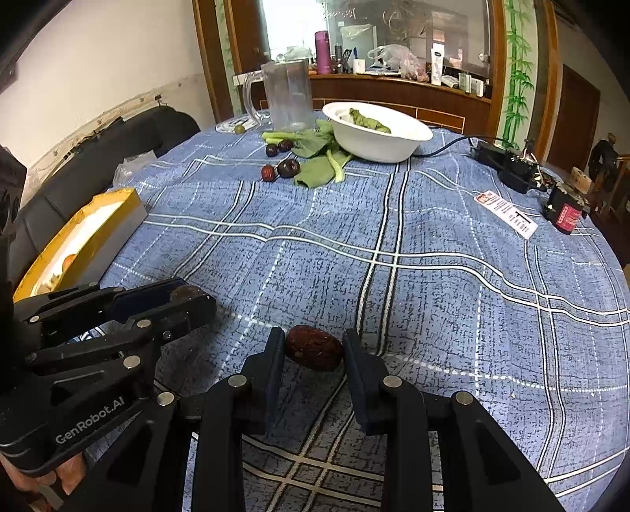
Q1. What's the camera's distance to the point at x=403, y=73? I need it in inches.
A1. 26.1 in.

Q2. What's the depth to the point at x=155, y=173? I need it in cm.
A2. 35.1 cm.

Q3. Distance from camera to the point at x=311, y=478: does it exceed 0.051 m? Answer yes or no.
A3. Yes.

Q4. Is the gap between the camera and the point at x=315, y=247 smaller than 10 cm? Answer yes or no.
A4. No.

